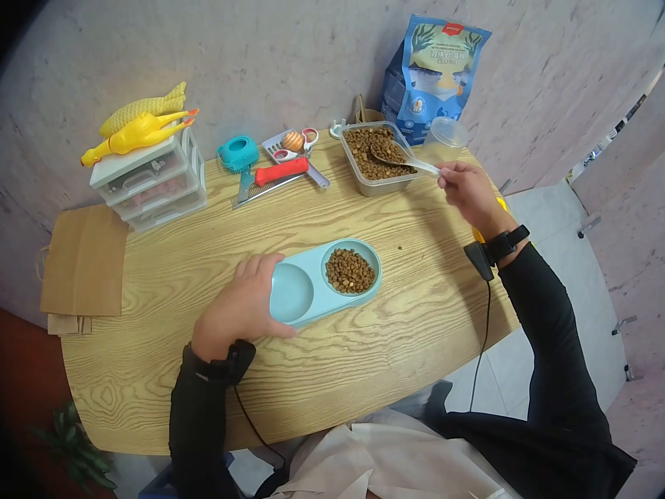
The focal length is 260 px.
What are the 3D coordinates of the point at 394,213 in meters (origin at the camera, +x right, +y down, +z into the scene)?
(0.123, -0.072, 0.495)

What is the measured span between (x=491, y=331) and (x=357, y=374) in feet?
0.878

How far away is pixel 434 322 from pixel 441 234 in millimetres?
178

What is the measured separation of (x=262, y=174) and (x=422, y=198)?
13.29 inches

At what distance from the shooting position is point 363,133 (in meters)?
0.508

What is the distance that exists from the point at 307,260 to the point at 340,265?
0.178 ft

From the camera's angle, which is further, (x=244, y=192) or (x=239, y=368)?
(x=244, y=192)

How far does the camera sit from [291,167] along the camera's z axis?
488mm

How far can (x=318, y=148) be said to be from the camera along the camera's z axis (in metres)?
0.556

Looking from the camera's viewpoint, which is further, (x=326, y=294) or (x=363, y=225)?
(x=363, y=225)

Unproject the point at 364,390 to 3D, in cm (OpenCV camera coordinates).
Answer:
(4.6, 22.9, 36.9)

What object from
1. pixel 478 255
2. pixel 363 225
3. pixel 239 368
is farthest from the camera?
pixel 363 225

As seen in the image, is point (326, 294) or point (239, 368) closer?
point (239, 368)

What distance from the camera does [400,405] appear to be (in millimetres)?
454

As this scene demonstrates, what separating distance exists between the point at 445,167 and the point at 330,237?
0.815ft

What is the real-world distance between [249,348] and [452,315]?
349 mm

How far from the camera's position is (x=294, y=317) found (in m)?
0.394

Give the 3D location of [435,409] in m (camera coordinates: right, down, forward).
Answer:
(0.212, 0.347, 0.440)

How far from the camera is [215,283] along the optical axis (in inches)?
16.87

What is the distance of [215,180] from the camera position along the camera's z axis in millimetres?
512

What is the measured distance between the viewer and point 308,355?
38.9 cm

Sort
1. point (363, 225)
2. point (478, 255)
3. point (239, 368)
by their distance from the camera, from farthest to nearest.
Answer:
1. point (363, 225)
2. point (478, 255)
3. point (239, 368)

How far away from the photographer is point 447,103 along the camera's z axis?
47.0 cm
